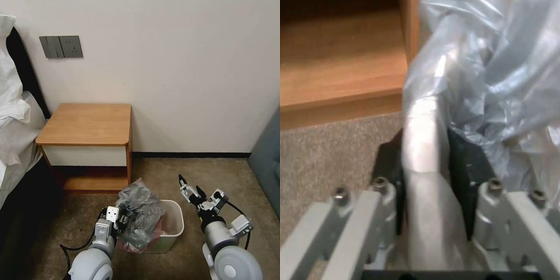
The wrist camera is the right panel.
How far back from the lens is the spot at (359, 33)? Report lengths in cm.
roughly 41.5 cm
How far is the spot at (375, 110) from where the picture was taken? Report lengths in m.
roughly 0.399 m
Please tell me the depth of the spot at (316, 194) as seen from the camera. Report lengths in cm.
roughly 34.5 cm
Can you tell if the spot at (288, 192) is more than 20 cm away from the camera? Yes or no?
yes
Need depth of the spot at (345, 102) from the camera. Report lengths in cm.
roughly 36.8 cm
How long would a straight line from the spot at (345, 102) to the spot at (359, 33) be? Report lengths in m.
roughly 0.129 m
